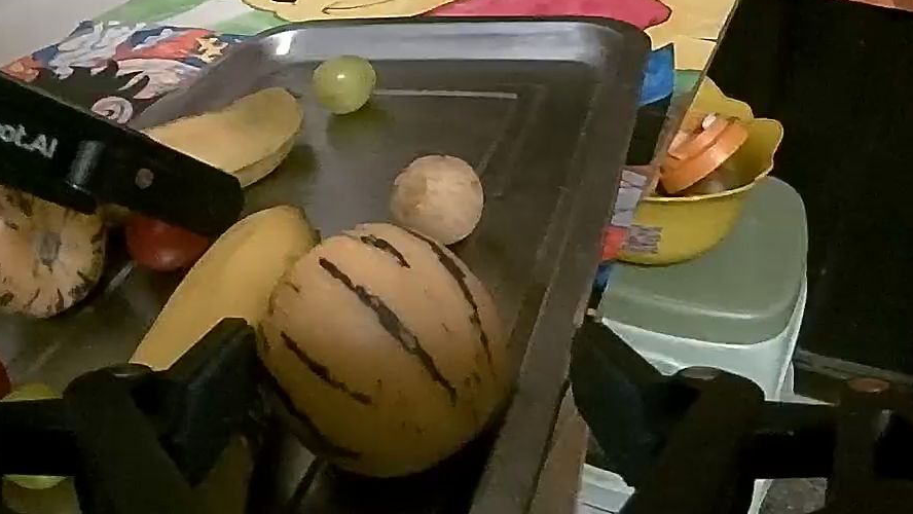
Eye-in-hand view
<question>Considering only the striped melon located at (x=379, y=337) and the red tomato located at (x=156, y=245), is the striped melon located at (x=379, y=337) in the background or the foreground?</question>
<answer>the foreground</answer>
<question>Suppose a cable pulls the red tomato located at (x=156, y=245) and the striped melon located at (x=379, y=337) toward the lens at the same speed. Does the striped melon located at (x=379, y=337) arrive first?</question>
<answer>yes</answer>
